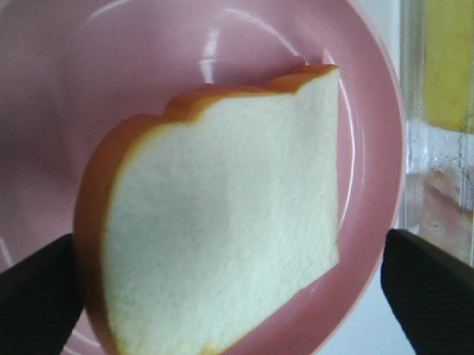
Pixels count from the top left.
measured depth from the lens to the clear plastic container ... 21 cm
